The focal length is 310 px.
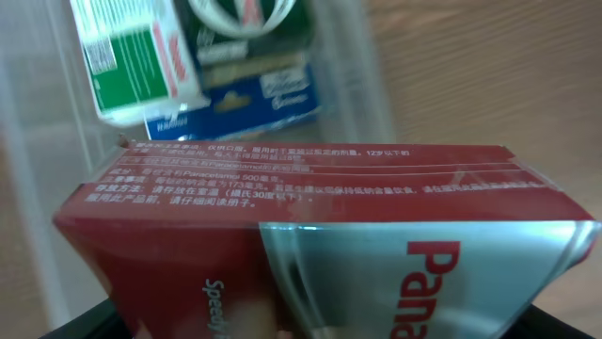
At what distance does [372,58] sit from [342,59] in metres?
0.022

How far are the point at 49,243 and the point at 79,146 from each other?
0.065m

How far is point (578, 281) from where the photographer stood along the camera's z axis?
0.754 ft

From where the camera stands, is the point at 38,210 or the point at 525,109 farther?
the point at 525,109

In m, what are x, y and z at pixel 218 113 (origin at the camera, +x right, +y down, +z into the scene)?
(-0.048, -0.032, 0.171)

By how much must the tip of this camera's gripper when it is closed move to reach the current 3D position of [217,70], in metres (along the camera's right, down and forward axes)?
(-0.045, -0.087, 0.069)

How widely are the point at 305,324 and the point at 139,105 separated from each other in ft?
0.447

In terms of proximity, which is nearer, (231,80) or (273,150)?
(273,150)

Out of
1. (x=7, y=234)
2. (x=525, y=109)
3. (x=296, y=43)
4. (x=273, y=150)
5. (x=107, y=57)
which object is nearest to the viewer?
(x=273, y=150)

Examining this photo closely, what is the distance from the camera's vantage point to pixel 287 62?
6.98 inches

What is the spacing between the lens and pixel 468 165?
6.4 centimetres

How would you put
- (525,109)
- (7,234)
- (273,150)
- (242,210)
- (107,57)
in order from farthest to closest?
(525,109), (7,234), (107,57), (273,150), (242,210)

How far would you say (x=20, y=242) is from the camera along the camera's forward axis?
0.194 metres

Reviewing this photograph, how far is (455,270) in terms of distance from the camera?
0.158 ft

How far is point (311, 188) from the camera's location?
5.4 cm

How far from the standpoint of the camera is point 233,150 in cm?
6.8

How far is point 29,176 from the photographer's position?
0.194 m

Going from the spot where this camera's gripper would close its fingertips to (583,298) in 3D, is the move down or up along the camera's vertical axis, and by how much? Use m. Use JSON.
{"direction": "down", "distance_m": 0.064}

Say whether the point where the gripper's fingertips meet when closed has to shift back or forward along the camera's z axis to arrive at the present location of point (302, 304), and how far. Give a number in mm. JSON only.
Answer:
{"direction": "back", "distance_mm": 44}

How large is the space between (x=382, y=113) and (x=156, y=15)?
150 millimetres

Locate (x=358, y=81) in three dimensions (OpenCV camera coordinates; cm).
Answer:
(3.9, -6.3, 21.6)

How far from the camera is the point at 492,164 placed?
2.52 inches

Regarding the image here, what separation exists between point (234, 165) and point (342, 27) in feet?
0.617

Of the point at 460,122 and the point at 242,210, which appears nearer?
the point at 242,210

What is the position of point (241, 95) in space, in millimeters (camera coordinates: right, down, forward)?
(-35, -42, 173)

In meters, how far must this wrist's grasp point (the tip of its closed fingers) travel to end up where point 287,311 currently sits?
0.044

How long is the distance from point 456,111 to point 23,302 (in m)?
0.319
